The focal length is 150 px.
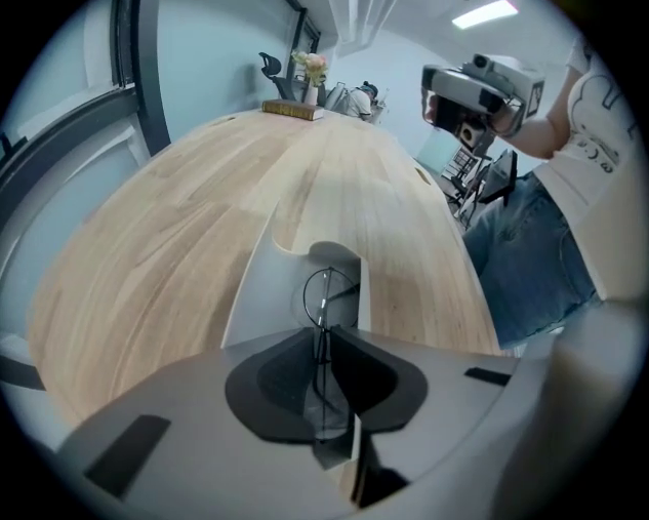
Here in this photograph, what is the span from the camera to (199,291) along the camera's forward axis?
0.349 feet

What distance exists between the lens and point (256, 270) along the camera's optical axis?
5.17 inches

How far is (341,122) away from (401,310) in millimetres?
795

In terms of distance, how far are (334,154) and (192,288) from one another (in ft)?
1.186

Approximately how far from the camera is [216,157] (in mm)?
212

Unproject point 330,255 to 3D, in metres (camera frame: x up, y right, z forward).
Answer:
(0.004, 0.006, 0.155)

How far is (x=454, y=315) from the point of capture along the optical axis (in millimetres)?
159

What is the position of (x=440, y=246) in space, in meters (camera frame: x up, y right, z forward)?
(0.022, 0.196, 0.226)

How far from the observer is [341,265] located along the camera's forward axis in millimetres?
155

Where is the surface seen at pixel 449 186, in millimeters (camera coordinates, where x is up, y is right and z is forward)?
(1905, 3261, 3144)

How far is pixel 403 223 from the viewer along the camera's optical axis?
229 mm

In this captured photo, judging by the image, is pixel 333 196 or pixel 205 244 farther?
pixel 333 196

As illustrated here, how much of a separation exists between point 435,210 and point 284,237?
332 mm

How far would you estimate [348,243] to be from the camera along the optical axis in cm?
17.5

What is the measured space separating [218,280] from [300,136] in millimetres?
402

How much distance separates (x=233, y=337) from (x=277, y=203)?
0.149 meters

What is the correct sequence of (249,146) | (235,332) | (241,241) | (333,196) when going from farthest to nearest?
(249,146), (333,196), (241,241), (235,332)

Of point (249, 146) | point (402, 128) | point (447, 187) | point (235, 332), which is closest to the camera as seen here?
point (235, 332)

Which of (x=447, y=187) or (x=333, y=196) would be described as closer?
(x=333, y=196)

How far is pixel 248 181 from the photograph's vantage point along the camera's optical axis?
193 mm

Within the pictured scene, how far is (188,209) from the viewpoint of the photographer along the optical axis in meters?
0.143

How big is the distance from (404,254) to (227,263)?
0.204m

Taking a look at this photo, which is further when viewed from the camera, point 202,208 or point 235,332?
point 202,208
